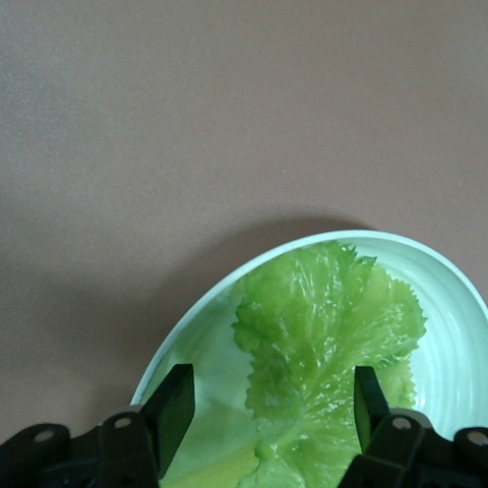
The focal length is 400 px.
[request] tell me up or down in the wrist image to point at the lettuce @ (325, 337)
[reply] up
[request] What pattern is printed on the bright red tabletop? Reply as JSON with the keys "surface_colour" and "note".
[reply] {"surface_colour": "brownish grey", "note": "The surface is not bright red, and it looks plain with no printed pattern."}
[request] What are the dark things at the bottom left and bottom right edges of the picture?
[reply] They are the black fingers of a gripper.
[request] The gripper must shift which way to line up with the plate @ (468, 337), left or right?
[reply] right
[request] In the direction the gripper is pointing, how far off is the plate @ (468, 337), in millimetres?
[reply] 52 mm
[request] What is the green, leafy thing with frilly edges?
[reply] A lettuce leaf.
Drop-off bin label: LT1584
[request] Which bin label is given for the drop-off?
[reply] The drop-off bin label is LT1584.
